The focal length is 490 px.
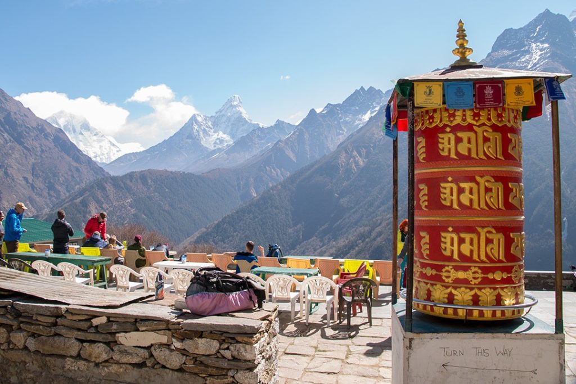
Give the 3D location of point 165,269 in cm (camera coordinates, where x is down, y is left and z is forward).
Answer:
(173, 273, 1083)

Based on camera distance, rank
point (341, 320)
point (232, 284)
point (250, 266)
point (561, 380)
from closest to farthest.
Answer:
point (561, 380)
point (232, 284)
point (341, 320)
point (250, 266)

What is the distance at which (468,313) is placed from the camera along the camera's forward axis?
4109 mm

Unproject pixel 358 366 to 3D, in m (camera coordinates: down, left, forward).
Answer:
(1.92, -0.77, 5.36)

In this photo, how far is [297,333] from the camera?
677cm

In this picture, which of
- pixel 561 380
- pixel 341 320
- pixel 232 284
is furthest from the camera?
pixel 341 320

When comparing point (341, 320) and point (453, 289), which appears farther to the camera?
point (341, 320)

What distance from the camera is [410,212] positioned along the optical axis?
156 inches

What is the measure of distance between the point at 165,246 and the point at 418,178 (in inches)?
403

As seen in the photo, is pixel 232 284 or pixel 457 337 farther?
pixel 232 284

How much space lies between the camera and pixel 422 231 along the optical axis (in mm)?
4316

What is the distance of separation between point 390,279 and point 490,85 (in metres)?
6.67

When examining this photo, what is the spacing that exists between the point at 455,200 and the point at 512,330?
1129mm

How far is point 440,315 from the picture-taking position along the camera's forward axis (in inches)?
166

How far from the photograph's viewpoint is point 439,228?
418 cm

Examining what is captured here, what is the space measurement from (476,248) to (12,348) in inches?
177

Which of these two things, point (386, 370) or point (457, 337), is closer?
point (457, 337)

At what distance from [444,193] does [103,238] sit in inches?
431

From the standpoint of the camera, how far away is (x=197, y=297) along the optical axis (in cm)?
449

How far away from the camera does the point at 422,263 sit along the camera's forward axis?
4367 mm

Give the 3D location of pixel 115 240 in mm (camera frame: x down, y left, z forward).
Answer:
(1279, 4573, 12852)

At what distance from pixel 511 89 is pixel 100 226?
438 inches

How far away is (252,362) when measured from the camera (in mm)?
4133
